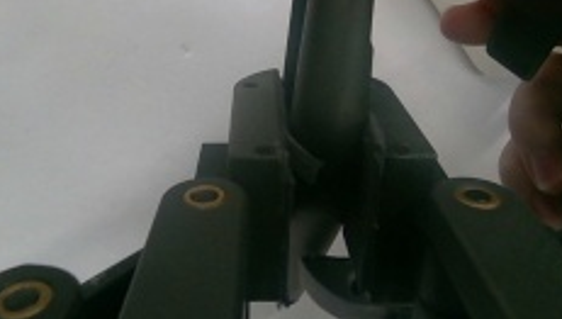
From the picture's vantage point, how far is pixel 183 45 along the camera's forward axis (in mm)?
253

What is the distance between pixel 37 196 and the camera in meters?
0.21

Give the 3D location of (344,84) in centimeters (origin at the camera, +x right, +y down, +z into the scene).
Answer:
(1.1, -1.3, 9.2)

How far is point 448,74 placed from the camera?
1.090 feet

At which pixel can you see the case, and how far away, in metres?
(339, 62), 0.093 metres

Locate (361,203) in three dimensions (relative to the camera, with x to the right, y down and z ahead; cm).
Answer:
(1.3, 0.7, 9.0)

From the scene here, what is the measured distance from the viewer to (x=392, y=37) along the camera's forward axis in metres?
0.32

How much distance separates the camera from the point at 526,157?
17.3 cm

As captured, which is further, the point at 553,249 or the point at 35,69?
the point at 35,69

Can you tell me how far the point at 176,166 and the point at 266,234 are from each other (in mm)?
163

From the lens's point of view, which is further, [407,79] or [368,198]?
[407,79]

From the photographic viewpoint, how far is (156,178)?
0.768 feet

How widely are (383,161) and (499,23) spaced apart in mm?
103

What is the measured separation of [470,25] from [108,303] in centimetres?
13.6

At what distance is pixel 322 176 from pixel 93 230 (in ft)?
0.50

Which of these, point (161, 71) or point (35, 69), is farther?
point (161, 71)

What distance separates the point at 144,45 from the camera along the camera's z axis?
9.61 inches

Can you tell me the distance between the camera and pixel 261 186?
3.21 inches
